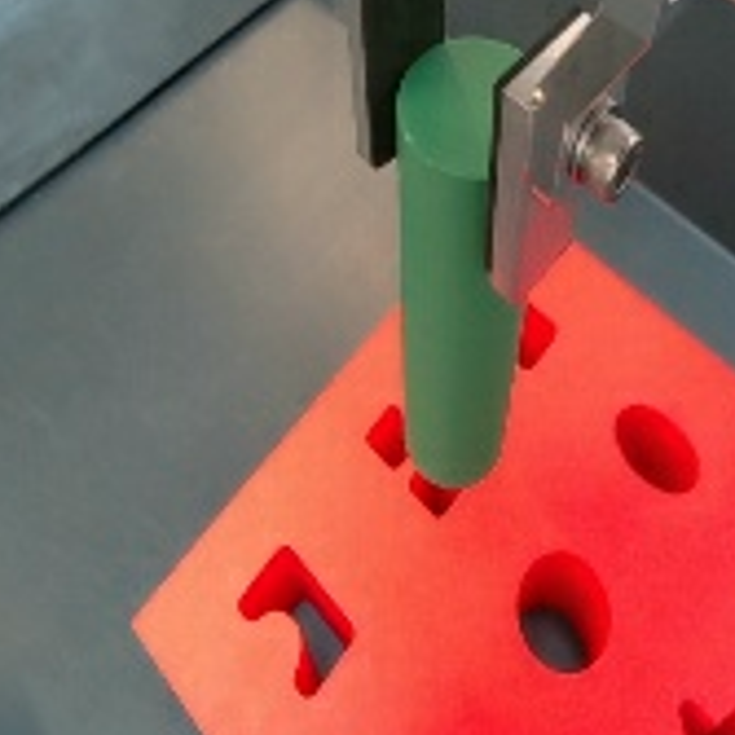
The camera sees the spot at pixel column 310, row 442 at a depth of 300 mm.
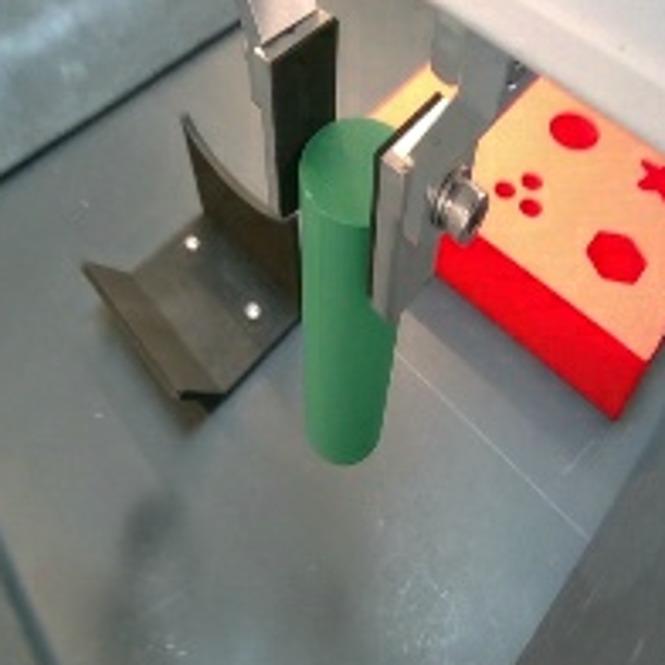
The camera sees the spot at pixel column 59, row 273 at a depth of 418 mm.
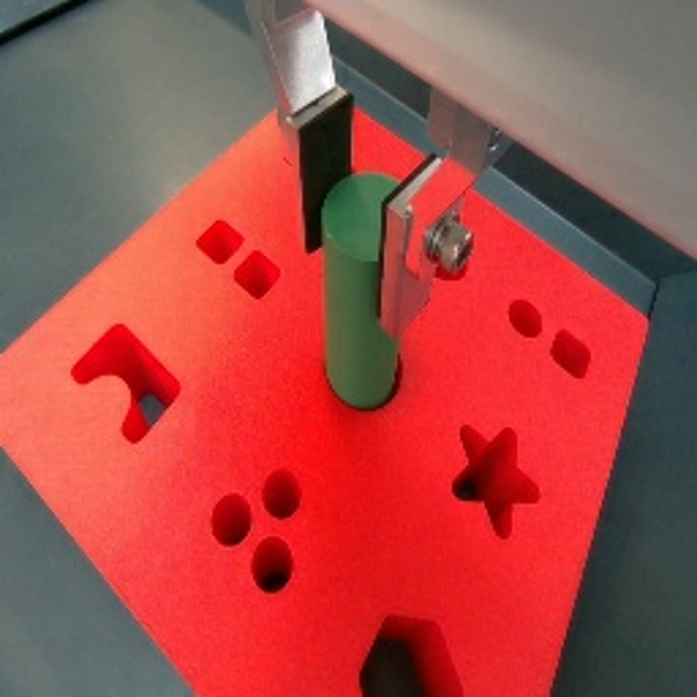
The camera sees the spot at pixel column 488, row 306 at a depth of 216 mm.
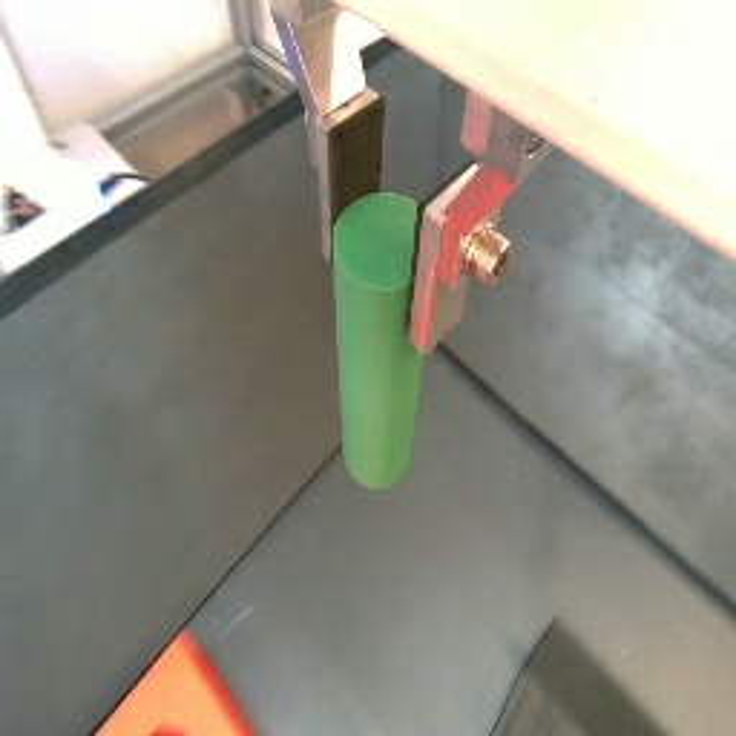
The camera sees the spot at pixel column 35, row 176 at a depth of 407 mm.
